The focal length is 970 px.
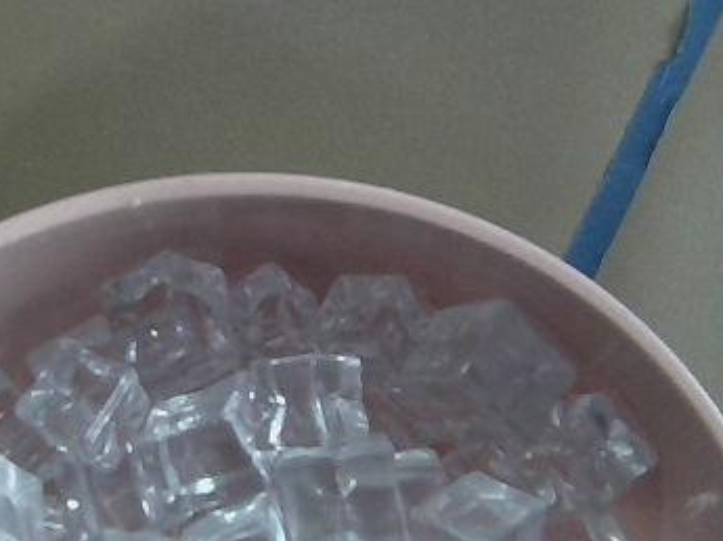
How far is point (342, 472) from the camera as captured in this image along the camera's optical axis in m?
0.20

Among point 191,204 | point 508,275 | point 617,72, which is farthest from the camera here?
point 617,72

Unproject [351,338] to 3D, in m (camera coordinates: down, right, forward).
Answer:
(0.014, -0.002, 0.206)

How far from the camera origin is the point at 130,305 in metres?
0.20

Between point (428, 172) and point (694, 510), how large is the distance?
0.357ft

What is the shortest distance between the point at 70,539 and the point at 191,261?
6.2 centimetres

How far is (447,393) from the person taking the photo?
0.664 feet

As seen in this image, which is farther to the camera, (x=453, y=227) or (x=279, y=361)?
(x=279, y=361)

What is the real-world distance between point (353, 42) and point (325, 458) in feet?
0.36

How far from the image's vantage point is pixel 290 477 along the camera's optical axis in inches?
7.70

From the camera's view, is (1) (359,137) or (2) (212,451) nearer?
(2) (212,451)

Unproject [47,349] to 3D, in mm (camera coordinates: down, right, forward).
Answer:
(16, -65, 196)

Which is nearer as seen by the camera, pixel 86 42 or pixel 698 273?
pixel 86 42

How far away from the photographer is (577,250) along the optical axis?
0.877 ft

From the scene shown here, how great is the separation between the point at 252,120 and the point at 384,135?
0.113 feet

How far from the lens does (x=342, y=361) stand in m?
0.20

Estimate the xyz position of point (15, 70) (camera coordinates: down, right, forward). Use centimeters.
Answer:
(-5.0, -8.5, 23.5)

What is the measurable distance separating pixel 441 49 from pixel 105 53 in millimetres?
85

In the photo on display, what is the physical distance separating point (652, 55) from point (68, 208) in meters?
0.18

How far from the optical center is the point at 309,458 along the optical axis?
0.20 metres

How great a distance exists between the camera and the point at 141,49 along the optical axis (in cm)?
24.1

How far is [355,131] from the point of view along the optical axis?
0.829ft

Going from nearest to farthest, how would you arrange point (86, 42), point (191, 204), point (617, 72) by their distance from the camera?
point (191, 204)
point (86, 42)
point (617, 72)
